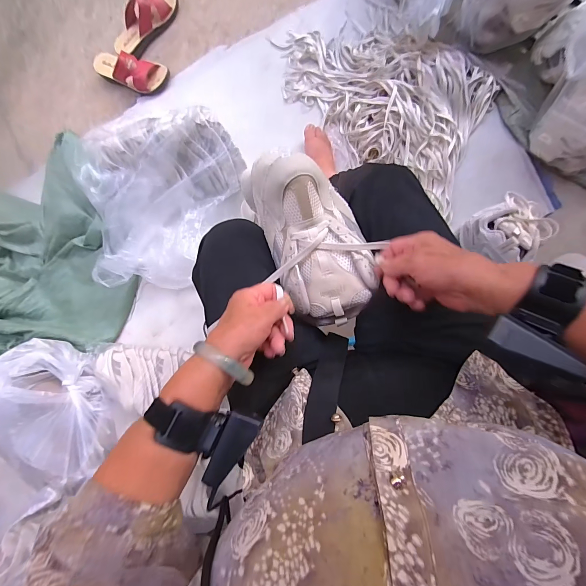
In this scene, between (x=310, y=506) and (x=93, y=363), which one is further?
(x=93, y=363)

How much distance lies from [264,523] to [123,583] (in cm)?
11.4

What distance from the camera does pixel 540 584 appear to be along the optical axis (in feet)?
0.44

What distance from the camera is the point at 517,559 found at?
0.469 ft

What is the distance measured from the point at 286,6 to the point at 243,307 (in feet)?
3.28

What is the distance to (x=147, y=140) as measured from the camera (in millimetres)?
717

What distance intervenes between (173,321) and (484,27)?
1.08 m

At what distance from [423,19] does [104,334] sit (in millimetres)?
1112

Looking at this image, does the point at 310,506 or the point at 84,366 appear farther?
the point at 84,366

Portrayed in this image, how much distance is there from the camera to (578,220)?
2.431 ft

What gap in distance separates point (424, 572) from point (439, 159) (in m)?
0.79

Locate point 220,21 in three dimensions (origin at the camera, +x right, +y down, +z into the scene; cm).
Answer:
(-20.8, -77.2, 88.1)

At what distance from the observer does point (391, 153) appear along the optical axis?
741mm

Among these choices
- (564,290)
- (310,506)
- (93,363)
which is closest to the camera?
(310,506)

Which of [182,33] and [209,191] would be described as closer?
[209,191]

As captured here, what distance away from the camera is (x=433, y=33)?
2.285 feet

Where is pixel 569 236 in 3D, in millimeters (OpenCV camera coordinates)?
(677, -137, 753)

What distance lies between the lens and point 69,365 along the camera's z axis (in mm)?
744

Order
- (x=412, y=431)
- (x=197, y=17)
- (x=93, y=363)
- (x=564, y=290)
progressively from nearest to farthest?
(x=412, y=431), (x=564, y=290), (x=93, y=363), (x=197, y=17)

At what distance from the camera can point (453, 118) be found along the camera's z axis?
2.458 feet

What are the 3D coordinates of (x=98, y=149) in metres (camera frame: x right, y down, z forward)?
(-0.480, -0.352, 0.751)

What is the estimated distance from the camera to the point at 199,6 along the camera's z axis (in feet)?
2.91

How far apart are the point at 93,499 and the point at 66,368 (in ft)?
2.12
